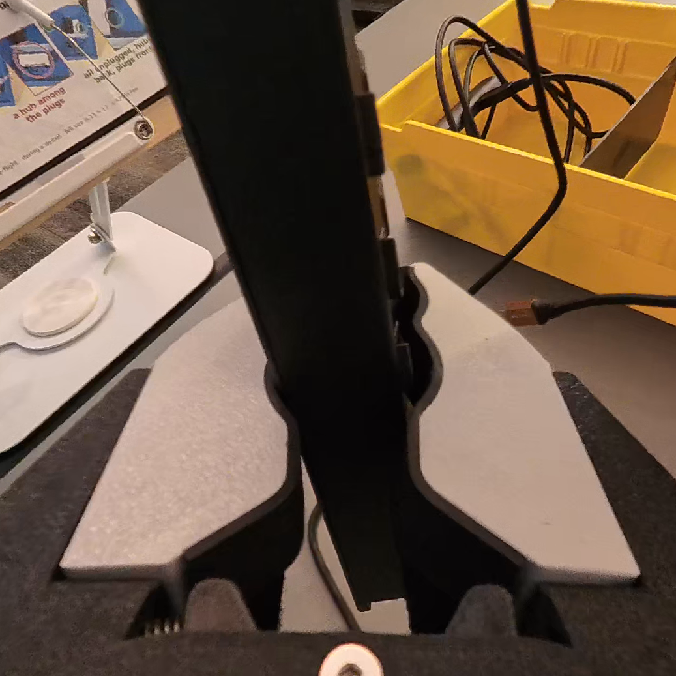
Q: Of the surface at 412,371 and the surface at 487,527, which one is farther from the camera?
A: The surface at 412,371.
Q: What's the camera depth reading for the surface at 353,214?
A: 0.068 metres.
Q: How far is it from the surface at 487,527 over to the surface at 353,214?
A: 0.044 metres.
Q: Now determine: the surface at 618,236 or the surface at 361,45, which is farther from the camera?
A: The surface at 361,45.
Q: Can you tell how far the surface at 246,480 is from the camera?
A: 0.075 metres.
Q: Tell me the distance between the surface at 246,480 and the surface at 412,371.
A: 0.040 metres.
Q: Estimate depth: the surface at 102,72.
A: 0.320 metres.
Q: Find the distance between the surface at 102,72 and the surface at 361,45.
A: 0.441 metres.
